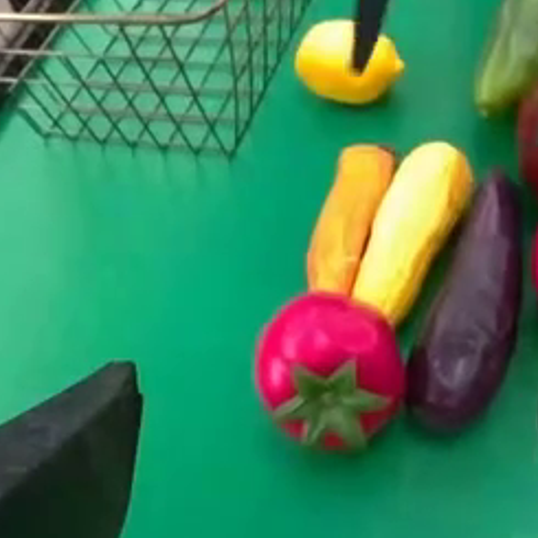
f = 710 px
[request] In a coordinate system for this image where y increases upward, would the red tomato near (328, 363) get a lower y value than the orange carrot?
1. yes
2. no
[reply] 1
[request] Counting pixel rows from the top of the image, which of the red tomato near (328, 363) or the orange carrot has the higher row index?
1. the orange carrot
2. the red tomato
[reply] 2
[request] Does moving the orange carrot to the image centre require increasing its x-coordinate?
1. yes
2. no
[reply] 2
